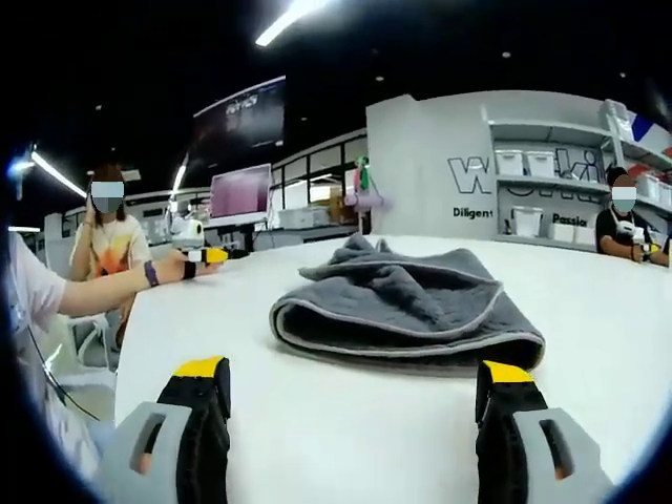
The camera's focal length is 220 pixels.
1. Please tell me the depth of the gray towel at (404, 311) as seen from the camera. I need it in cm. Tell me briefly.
20.2 cm, roughly.
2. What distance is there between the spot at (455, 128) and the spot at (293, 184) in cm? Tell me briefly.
Around 407.1 cm, point to point.
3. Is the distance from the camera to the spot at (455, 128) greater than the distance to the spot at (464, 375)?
yes
